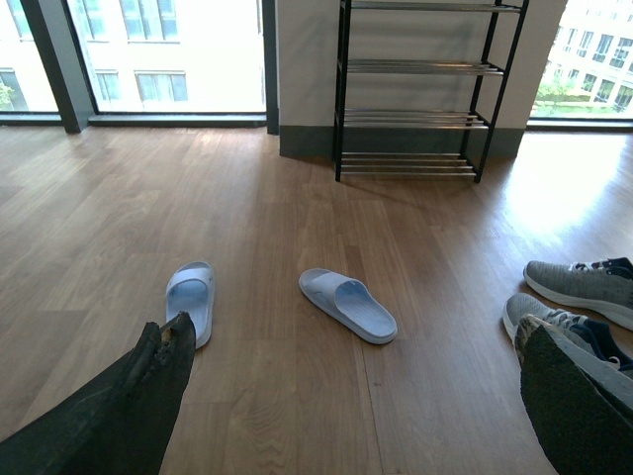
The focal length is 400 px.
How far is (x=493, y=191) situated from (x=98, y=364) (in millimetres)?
1185

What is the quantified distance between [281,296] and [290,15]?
93.6cm

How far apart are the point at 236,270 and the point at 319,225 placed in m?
0.286

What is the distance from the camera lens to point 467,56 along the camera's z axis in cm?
129.8

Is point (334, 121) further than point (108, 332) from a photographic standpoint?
Yes

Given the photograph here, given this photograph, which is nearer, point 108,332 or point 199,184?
point 108,332

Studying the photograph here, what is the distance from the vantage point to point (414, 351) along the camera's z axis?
72.3cm

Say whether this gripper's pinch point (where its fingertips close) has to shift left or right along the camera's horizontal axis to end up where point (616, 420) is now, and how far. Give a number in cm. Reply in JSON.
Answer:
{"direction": "right", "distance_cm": 4.4}

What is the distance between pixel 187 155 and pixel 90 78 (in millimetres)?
731

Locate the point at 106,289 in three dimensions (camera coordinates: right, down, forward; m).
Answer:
(-0.454, 0.101, 0.848)

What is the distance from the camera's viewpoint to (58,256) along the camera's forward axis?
37.63 inches

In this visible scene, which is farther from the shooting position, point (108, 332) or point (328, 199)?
point (328, 199)

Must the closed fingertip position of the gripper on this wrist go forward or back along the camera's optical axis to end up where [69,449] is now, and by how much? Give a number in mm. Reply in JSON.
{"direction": "back", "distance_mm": 44}

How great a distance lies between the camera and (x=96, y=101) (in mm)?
1848

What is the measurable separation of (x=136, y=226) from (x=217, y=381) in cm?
60.3

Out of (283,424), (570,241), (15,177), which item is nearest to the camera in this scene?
(283,424)

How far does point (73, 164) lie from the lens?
1.449m

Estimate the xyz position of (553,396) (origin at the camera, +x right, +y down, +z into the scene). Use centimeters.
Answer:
(5.1, 3.3, 8.3)

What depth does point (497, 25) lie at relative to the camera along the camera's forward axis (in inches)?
49.27

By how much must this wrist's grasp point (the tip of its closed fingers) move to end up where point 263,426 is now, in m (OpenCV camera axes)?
(-0.089, 0.259, 0.500)

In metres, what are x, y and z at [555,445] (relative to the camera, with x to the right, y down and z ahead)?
(0.050, 0.043, 0.082)

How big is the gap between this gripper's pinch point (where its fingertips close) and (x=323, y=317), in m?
0.697

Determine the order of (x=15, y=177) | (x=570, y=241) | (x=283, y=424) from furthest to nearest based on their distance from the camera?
(x=15, y=177)
(x=570, y=241)
(x=283, y=424)

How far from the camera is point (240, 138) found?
170.7 centimetres

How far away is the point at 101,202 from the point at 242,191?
432 mm

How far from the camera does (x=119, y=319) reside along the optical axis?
2.528 ft

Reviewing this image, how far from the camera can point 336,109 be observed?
4.558ft
